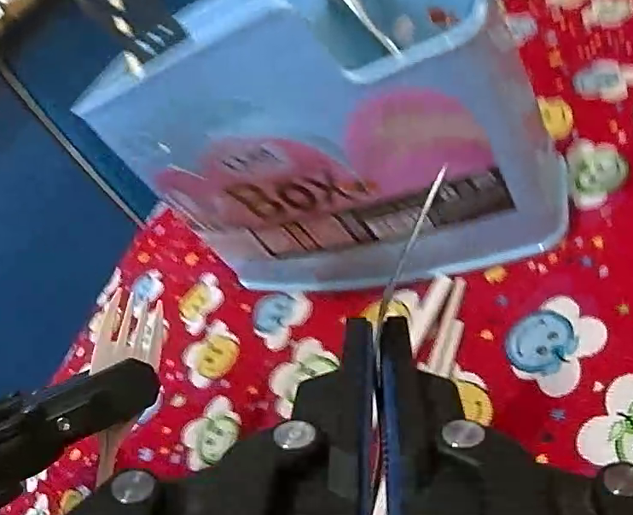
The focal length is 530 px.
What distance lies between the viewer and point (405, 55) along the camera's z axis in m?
0.155

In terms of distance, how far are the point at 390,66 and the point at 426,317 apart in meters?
0.106

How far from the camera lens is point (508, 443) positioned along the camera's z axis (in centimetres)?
7.9

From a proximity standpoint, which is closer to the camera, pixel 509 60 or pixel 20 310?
pixel 509 60

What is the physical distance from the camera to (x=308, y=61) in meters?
0.162

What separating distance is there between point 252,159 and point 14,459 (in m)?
0.140

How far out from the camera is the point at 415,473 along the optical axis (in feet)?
0.252

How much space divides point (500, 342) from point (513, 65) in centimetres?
10.7

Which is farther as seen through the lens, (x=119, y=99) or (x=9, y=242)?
(x=9, y=242)

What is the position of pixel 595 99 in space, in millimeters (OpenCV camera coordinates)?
(148, -82, 242)

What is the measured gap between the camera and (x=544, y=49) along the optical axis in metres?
0.296

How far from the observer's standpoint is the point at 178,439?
26.1cm

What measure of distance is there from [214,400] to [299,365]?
0.055 m

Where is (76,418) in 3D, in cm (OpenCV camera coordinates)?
(-8.1, 5.5, 15.8)

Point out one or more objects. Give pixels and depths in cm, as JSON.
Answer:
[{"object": "thin metal utensil", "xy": [413, 239], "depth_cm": 21.5}]

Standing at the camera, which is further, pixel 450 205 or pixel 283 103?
pixel 450 205

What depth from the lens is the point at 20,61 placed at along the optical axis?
55.8 centimetres

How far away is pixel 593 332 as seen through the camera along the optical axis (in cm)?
17.0
